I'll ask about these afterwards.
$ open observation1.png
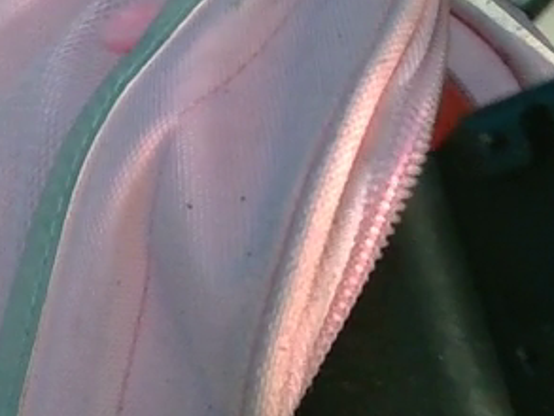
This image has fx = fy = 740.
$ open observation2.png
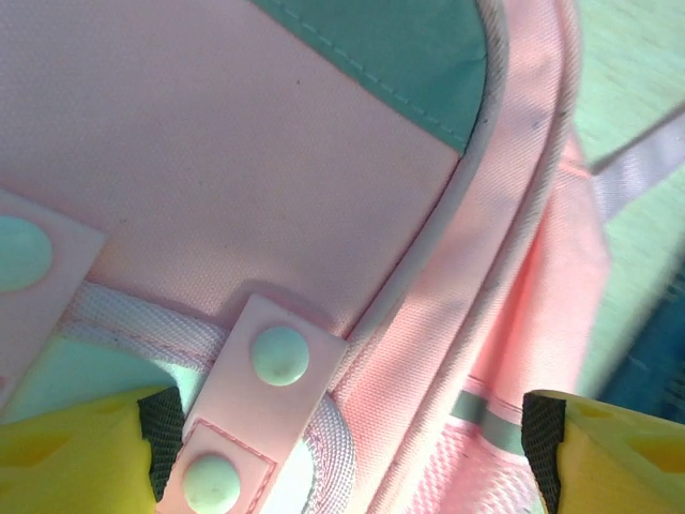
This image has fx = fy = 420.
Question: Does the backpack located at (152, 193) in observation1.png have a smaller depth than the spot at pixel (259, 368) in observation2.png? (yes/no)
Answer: no

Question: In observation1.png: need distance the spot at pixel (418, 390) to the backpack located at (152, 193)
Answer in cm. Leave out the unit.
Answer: 5.2

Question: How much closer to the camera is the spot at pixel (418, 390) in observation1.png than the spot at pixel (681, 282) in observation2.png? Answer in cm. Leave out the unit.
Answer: 14.3

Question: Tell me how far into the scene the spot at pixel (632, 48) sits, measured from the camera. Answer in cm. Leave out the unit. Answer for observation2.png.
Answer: 20.0

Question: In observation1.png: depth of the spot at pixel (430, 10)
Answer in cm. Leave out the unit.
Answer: 10.6

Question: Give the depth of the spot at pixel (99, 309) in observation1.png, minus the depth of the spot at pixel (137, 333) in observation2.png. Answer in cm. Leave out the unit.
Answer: 2.7

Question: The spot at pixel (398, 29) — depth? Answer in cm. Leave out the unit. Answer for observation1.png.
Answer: 10.3

